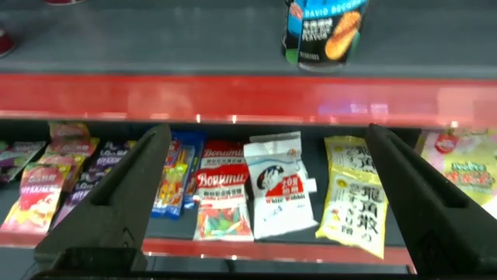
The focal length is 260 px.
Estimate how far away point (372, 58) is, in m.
0.29
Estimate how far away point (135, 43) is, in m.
0.31
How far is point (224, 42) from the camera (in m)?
0.31
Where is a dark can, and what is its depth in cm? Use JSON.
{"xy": [322, 31], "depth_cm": 25.1}
